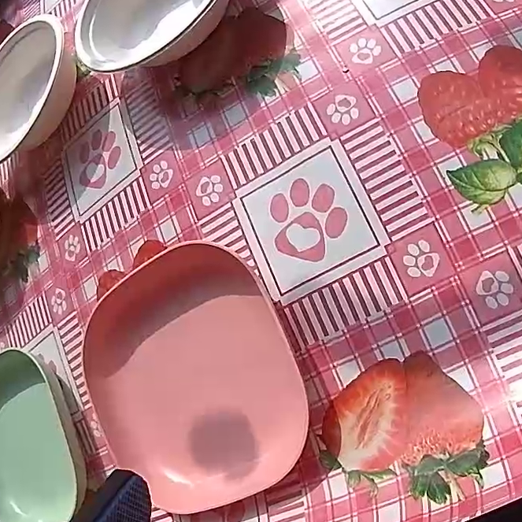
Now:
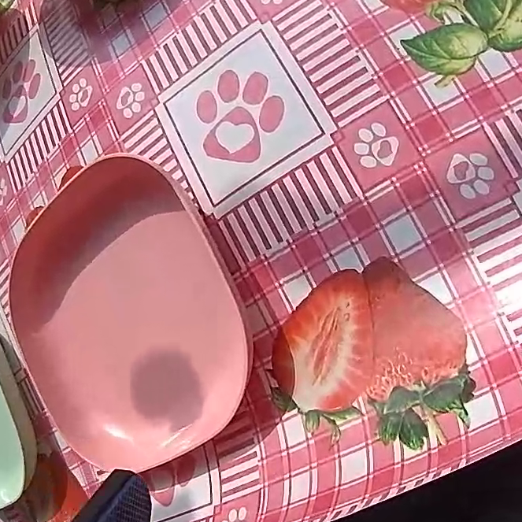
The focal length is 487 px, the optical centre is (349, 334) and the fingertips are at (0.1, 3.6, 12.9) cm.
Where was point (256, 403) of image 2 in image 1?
[305, 462]
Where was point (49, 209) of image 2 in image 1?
[130, 278]
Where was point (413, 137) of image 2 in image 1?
[451, 255]
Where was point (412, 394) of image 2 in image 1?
[438, 461]
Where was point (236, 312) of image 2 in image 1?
[297, 386]
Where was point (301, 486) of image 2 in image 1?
out of view
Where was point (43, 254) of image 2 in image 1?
[119, 316]
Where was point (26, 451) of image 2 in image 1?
[78, 486]
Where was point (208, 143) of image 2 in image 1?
[279, 240]
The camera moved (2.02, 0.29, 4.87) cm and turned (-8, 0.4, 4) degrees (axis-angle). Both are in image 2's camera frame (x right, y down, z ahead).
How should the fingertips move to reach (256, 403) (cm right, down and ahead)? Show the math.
Same point in image 1: (305, 462)
Lens distortion: small
Without the rotation = (305, 462) rotated by (8, -0.4, -4) degrees = (309, 394)
Shift in x = 309 - 256 = 53 px
Pixels from centre = 309 - 349 = -40 px
Depth = (focal length * move right - pixels from centre * move ahead) / shift = (487 * 2.02 - (-40) * 4.87) / 53 = (983.74 - (-194.8)) / 53 = 1178.54 / 53 = 22.2 cm
Right of the camera = (x - centre x) * depth / focal length = (256 - 349) * 22.2 / 487 = -4.2 cm
Down from the camera = (y - centre y) * depth / focal length = (403 - 334) * 22.2 / 487 = 3.1 cm
Offset = (right, down, depth) - fingertips = (-4.2, 3.1, 22.2) - (0.1, 3.6, 12.9) = (-4.3, -0.5, 9.3) cm
Between the fingers? no
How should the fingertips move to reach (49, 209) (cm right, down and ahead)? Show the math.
Same point in image 1: (130, 278)
Lens distortion: too large to triangulate
Depth ≈ 22.1 cm
Right of the camera ≈ -16.3 cm
Down from the camera ≈ -6.8 cm
Offset = (right, down, depth) - fingertips = (-16.3, -6.8, 22.1) - (0.1, 3.6, 12.9) = (-16.4, -10.4, 9.2) cm
Between the fingers? no
